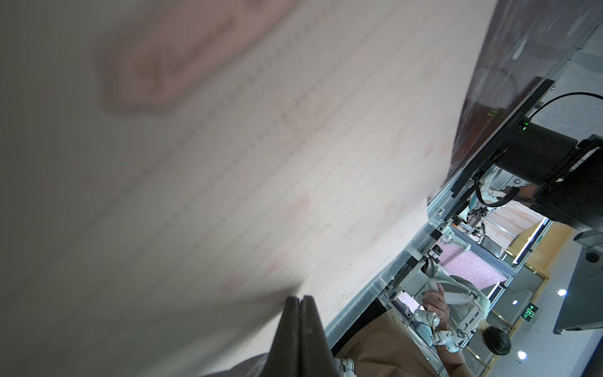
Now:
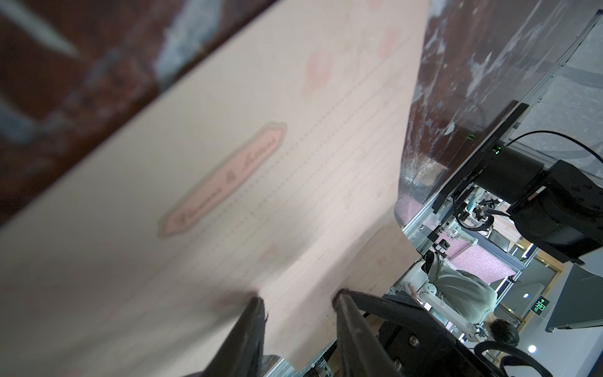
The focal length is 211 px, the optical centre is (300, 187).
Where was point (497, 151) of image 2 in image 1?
[523, 127]
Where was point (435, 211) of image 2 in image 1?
[454, 195]
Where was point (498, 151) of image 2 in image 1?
[525, 127]
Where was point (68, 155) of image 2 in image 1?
out of view
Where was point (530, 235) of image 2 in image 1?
[566, 218]
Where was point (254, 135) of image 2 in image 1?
out of view
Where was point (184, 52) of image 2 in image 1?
out of view
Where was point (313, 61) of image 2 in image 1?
out of view
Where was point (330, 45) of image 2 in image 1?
out of view
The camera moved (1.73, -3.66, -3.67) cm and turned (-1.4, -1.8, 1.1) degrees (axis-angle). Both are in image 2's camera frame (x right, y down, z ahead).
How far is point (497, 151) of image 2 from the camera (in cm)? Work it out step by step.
Same point in image 1: (523, 127)
Lens distortion: small
Without the rotation = (523, 127) rotated by (1.4, 1.8, -1.1) degrees = (538, 115)
Shift in x = 538 − 497 = 41 px
Pixels from centre = 538 − 300 = 238 px
Depth = (focal length × move right − pixels from centre × move ahead) ÷ shift = (211 × 1.73 − 238 × (-3.67)) ÷ 41 = (365.03 − (-873.46)) ÷ 41 = 1238.49 ÷ 41 = 30.2 cm
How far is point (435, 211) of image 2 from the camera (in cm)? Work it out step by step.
Same point in image 1: (454, 195)
Lens distortion: small
Without the rotation = (454, 195) rotated by (1.4, 1.8, -1.1) degrees = (464, 187)
Shift in x = 464 − 435 = 29 px
Pixels from centre = 464 − 300 = 164 px
Depth = (focal length × move right − pixels from centre × move ahead) ÷ shift = (211 × 1.73 − 164 × (-3.67)) ÷ 29 = (365.03 − (-601.88)) ÷ 29 = 966.91 ÷ 29 = 33.3 cm
